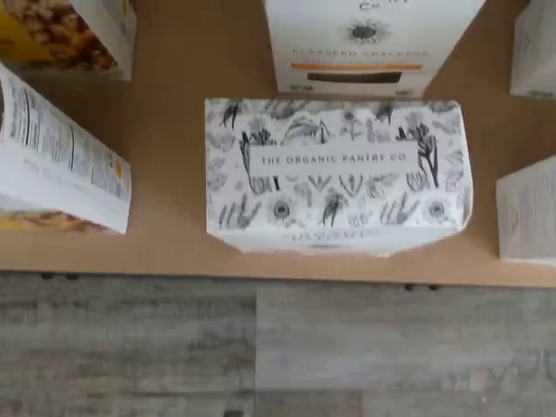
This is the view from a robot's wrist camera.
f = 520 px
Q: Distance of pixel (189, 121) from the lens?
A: About 17in.
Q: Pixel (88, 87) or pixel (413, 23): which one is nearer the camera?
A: Pixel (413, 23).
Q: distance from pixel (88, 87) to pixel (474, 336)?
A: About 16in.
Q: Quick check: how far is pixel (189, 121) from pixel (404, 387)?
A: About 12in.
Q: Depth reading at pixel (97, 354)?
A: About 19in.
